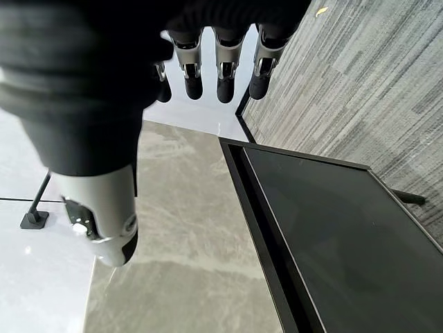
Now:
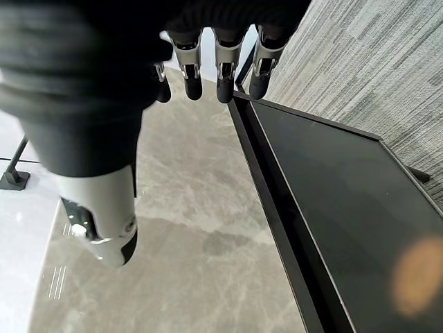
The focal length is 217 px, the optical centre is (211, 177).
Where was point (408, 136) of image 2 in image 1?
[400, 161]
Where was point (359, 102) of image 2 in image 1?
[351, 130]
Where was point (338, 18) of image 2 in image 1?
[325, 55]
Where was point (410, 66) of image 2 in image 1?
[394, 96]
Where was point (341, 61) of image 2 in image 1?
[330, 93]
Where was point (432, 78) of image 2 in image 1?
[415, 106]
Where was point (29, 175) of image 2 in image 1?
[48, 214]
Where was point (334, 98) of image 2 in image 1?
[328, 127]
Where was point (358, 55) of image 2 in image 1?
[346, 87]
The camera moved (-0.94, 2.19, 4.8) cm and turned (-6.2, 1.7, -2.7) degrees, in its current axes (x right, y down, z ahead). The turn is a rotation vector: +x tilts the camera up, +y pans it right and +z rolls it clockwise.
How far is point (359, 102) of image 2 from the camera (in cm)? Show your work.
Same point in image 1: (351, 130)
Lens distortion: small
Corrected for the turn = (351, 130) rotated by (6.2, -1.7, 2.7) degrees = (348, 113)
Disparity in x = 348 − 359 = -11 px
Pixels from centre = 348 − 211 = 137 px
Depth = (focal length × move right − pixels from centre × move ahead) ÷ disparity = (217 × (-0.94) − 137 × 4.8) ÷ (-11) = (-203.98 − 657.6) ÷ (-11) = -861.58 ÷ (-11) = 78.3 cm
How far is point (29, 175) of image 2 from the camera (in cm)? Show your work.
Same point in image 1: (48, 214)
Lens distortion: small
Corrected for the turn = (48, 214) rotated by (6.2, -1.7, 2.7) degrees = (38, 183)
Disparity in x = 38 − 29 = 9 px, too small to triangulate
Depth by eye ≈ 64.9 cm
